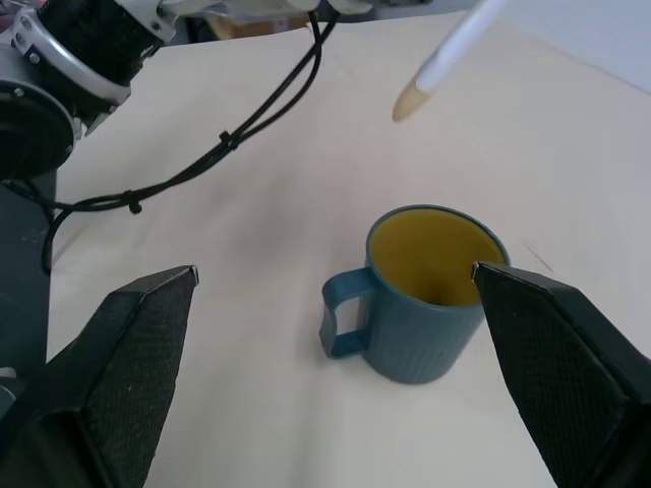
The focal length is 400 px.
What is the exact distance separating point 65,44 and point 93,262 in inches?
7.14

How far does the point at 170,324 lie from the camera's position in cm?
8.4

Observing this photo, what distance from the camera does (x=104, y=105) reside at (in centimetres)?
25.8

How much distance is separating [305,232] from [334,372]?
13.6 cm

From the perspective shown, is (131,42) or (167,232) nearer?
(131,42)

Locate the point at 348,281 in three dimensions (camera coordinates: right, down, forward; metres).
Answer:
(0.016, 0.021, 0.222)

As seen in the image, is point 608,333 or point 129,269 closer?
point 608,333

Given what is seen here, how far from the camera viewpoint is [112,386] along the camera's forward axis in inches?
2.38

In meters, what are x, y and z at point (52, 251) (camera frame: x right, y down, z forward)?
(-0.238, 0.007, 0.355)

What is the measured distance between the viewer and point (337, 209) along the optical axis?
386mm

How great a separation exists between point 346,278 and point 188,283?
0.448 ft

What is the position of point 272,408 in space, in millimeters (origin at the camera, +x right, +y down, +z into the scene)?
(-30, 105, 255)

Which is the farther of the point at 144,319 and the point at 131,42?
the point at 131,42

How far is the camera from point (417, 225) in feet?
0.818

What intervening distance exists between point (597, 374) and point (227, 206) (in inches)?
14.00

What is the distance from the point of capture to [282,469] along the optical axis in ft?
0.756

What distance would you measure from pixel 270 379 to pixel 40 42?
0.804 ft

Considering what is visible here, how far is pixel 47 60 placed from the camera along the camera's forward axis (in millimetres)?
230

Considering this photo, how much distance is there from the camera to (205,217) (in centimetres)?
37.8

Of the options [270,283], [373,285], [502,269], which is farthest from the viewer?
[270,283]

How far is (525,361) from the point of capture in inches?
3.12

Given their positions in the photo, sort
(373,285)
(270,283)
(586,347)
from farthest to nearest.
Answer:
(270,283) > (373,285) > (586,347)

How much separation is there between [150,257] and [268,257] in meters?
0.103
